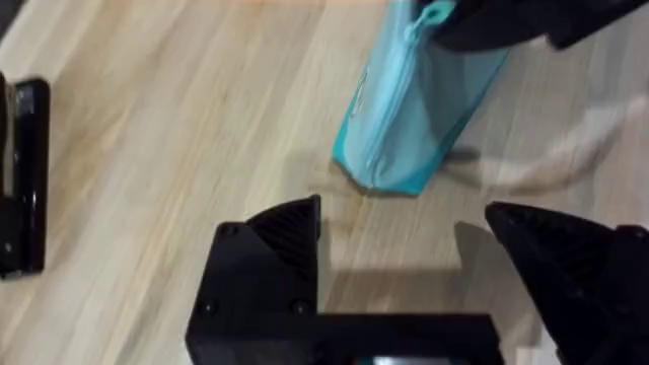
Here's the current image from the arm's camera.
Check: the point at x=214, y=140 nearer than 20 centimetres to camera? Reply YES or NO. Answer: NO
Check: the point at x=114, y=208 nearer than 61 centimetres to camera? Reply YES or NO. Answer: YES
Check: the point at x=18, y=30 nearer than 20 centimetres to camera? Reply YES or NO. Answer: NO
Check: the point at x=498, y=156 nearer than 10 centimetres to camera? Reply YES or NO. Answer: NO
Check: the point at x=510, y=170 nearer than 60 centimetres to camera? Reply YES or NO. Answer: YES
